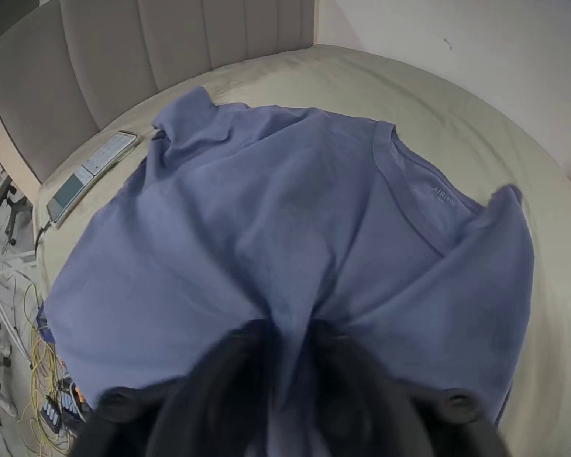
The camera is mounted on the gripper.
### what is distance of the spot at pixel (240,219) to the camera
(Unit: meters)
The depth is 0.142 meters.

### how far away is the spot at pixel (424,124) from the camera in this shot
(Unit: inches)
I'd say 9.6 inches.

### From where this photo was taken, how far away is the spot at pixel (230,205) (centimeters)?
14.7 centimeters.

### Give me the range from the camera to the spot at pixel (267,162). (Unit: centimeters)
About 16.9 centimeters.

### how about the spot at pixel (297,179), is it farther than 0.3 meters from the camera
nope

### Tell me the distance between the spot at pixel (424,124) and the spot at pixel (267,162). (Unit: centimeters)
Roughly 25.3 centimeters.

